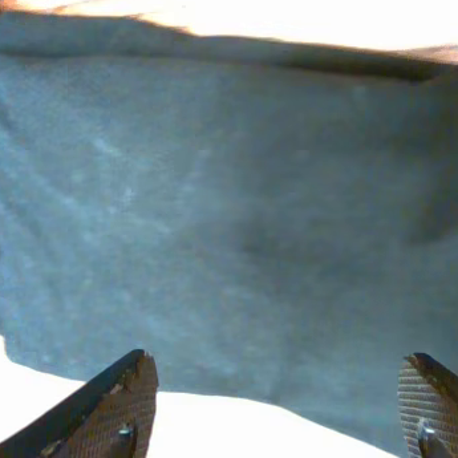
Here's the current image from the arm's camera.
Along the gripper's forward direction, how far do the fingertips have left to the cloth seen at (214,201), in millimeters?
66mm.

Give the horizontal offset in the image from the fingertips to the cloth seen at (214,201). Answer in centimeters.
Left: 2.2cm.

